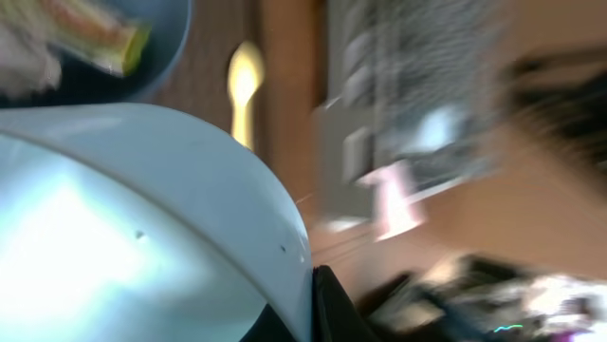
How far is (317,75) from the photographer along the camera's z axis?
0.39m

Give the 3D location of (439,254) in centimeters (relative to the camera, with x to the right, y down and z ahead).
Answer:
(32.1, 19.8, 73.8)

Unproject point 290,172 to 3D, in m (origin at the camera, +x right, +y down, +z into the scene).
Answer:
(-0.018, 0.001, 0.377)

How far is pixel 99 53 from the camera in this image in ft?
0.64

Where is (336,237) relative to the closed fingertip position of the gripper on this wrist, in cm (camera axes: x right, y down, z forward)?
(4.5, 6.3, 35.6)

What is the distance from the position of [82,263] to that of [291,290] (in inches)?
3.59

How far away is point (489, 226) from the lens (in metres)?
0.81

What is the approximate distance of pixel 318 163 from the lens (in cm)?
41.0

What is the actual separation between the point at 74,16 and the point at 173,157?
206mm

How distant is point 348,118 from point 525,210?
2.049 feet

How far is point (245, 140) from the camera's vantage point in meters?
0.32

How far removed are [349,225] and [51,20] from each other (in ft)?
1.18

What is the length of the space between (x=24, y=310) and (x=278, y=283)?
0.332 feet

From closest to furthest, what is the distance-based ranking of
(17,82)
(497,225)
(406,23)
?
(17,82) → (406,23) → (497,225)

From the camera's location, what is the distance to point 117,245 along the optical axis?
0.384ft

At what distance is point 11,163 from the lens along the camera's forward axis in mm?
94

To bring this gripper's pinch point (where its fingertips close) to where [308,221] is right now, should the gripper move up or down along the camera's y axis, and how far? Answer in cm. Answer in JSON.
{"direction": "down", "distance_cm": 3.3}

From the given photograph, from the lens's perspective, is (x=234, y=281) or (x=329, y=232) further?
(x=329, y=232)

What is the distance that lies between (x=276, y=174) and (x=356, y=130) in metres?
0.11

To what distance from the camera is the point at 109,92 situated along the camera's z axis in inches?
8.10

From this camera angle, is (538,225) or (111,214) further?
(538,225)

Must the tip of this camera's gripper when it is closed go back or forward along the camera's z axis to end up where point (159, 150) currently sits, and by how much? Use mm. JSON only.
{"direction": "back", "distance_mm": 31}

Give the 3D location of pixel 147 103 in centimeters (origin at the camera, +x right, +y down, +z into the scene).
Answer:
(-13.0, -5.6, 25.2)

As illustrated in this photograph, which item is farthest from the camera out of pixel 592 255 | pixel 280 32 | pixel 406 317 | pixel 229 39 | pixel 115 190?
pixel 592 255

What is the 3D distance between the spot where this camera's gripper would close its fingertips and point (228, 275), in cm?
4.5

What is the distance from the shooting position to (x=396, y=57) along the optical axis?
357 millimetres

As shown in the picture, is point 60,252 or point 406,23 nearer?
point 60,252
